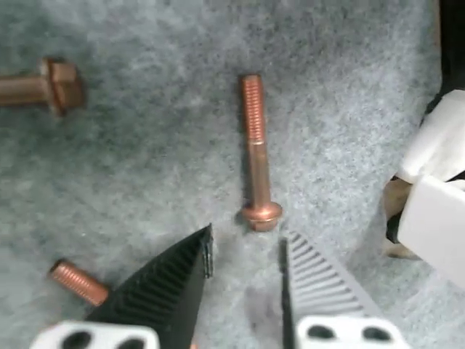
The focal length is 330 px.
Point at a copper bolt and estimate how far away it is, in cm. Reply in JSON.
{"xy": [254, 153], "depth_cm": 15.0}
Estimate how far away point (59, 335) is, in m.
0.071
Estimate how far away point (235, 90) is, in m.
0.141
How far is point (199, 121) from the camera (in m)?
0.143
